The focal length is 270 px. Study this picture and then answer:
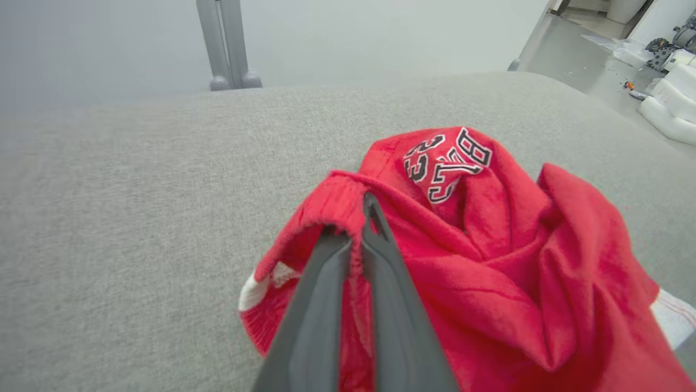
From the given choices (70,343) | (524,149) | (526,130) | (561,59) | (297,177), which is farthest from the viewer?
(561,59)

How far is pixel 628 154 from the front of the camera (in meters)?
0.318

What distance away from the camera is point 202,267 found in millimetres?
146

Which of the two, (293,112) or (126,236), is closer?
(126,236)

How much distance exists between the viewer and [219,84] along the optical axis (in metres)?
0.562

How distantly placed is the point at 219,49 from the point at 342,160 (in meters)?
0.469

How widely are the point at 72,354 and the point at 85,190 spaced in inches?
4.19

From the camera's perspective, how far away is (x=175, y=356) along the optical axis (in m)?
0.118

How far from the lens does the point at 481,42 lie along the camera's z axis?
81.0 cm

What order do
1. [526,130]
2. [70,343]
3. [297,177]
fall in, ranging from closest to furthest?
[70,343]
[297,177]
[526,130]

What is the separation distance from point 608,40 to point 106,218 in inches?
155.75

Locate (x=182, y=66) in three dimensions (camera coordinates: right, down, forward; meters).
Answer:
(-0.325, -0.240, 0.514)

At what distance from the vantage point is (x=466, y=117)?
1.018 ft

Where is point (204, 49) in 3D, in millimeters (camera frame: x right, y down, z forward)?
(-280, -272, 511)

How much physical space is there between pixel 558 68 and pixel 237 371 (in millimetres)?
2462

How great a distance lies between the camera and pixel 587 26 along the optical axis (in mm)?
2972

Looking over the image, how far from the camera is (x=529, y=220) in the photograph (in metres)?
0.124

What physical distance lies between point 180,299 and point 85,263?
5.9 cm

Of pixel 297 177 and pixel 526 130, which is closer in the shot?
pixel 297 177

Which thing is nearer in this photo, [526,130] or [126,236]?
[126,236]

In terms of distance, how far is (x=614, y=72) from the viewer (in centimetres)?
187.6

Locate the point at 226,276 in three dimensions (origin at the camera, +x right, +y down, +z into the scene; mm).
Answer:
(-67, 49, 145)

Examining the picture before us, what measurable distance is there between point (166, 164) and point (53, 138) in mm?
106
